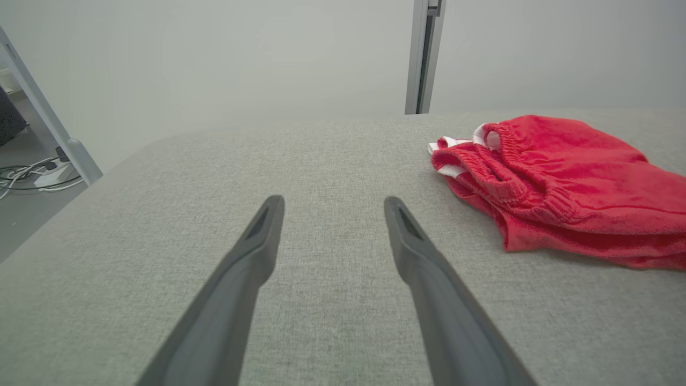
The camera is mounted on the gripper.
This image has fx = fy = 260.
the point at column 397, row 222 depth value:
0.09 metres
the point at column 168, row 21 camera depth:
0.58 metres
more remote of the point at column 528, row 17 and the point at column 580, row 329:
the point at column 528, row 17
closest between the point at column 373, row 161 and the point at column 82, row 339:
the point at column 82, row 339
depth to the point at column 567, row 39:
0.57 metres
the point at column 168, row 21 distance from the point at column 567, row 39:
0.92 metres
